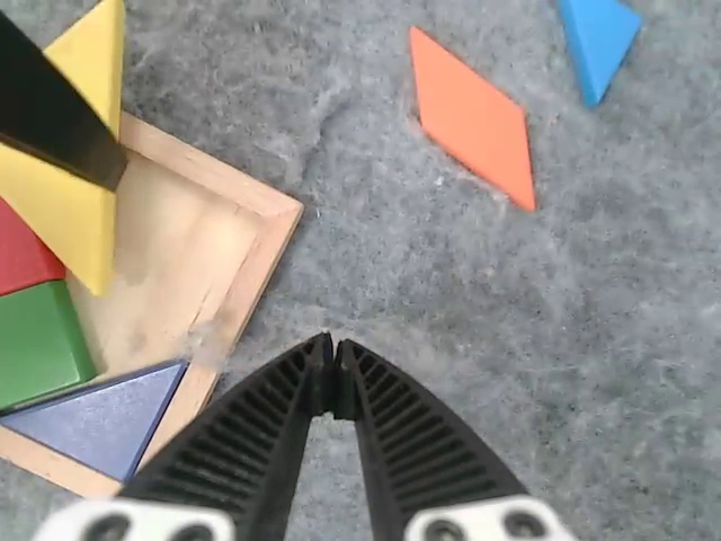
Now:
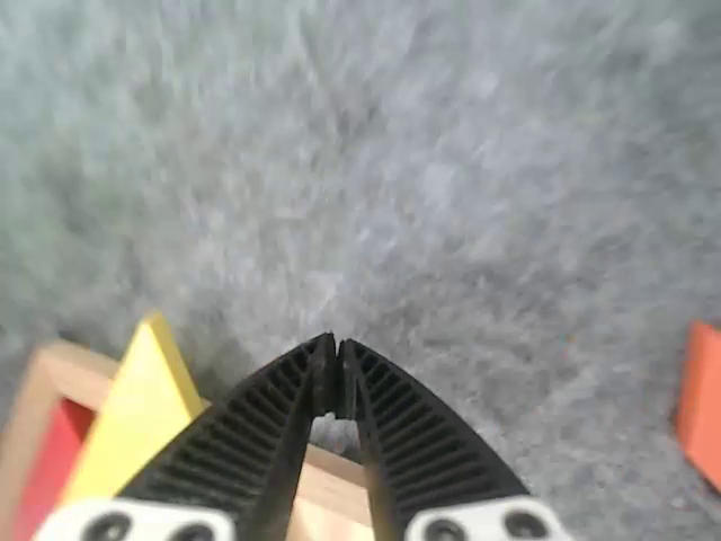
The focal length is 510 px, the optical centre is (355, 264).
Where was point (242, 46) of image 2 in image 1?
out of view
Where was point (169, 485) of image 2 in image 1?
on the gripper
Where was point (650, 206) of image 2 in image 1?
out of view
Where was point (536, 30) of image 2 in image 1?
out of view
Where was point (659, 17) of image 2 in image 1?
out of view
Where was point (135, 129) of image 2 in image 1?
out of view
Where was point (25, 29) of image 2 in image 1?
out of view
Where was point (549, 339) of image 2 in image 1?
[304, 67]
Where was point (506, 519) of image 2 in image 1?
on the gripper
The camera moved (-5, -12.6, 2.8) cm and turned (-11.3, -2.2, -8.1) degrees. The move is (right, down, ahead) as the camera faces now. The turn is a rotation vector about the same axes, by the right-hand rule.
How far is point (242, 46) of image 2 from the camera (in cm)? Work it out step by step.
In image 1: out of view, so can't triangulate
Depth ≈ 12.4 cm
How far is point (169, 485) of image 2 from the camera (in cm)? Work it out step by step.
In image 1: it moves with the camera, so can't triangulate
Depth ≈ 8.1 cm
